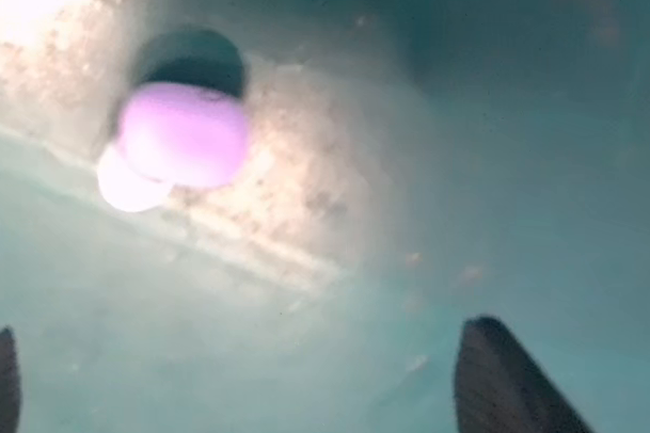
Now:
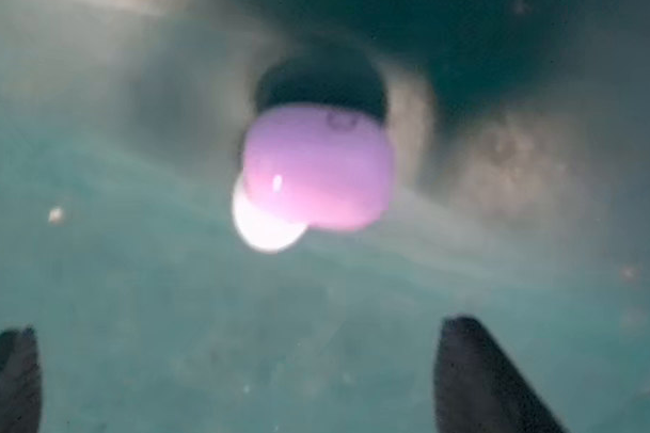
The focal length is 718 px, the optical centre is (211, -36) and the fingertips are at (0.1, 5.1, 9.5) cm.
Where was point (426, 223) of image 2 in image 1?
[261, 205]
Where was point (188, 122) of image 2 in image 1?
[67, 92]
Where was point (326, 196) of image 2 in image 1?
[196, 167]
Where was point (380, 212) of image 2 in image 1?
[232, 189]
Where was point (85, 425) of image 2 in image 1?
out of view
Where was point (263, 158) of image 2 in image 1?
[142, 127]
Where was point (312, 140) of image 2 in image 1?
[182, 112]
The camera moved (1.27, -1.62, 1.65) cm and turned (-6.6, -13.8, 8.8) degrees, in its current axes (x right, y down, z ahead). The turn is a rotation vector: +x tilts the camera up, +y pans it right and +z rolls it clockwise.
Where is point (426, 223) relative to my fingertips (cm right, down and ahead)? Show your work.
Match in image 1: (261, 205)
Lens distortion: small
Corrected for the turn = (261, 205) rotated by (6.6, 13.8, -8.8) degrees = (468, 102)
Parallax in y = 102 - 223 = -121 px
Pixels from centre = 102 - (-36) = 138 px
Depth = (focal length * move down - pixels from centre * move ahead) / parallax = (718 * (-1.62) - 138 * 1.65) / (-121) = (-1163.16 - 227.7) / (-121) = -1390.86 / (-121) = 11.5 cm
Right of the camera: about 3.5 cm
Down from the camera: about 3.9 cm
Offset = (right, down, depth) - fingertips = (3.5, 3.9, 11.5) - (0.1, 5.1, 9.5) = (3.4, -1.2, 2.0) cm
Would the fingertips close on that exact spot? no
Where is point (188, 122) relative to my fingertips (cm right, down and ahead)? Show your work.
Match in image 1: (67, 92)
Lens distortion: small
Corrected for the turn = (67, 92) rotated by (6.6, 13.8, -8.8) degrees = (256, 13)
Parallax in y = 13 - 122 = -109 px
Pixels from centre = 13 - (-36) = 49 px
Depth = (focal length * move down - pixels from centre * move ahead) / parallax = (718 * (-1.62) - 49 * 1.65) / (-109) = (-1163.16 - 80.85) / (-109) = -1244.01 / (-109) = 11.4 cm
Right of the camera: about -0.4 cm
Down from the camera: about 2.3 cm
Offset = (right, down, depth) - fingertips = (-0.4, 2.3, 11.4) - (0.1, 5.1, 9.5) = (-0.5, -2.8, 1.9) cm
Would the fingertips close on that exact spot? no
